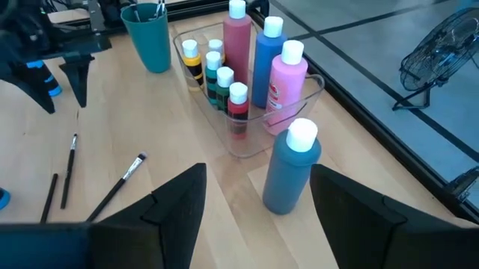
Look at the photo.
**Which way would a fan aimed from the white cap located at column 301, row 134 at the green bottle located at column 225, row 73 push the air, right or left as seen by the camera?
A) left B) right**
A)

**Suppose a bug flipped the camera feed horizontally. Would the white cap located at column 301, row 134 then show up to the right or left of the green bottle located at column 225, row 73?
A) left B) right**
A)

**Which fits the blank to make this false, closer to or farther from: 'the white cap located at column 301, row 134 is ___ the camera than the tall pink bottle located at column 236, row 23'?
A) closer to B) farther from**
B)

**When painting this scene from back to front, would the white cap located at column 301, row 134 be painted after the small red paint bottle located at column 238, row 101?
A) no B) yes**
B)

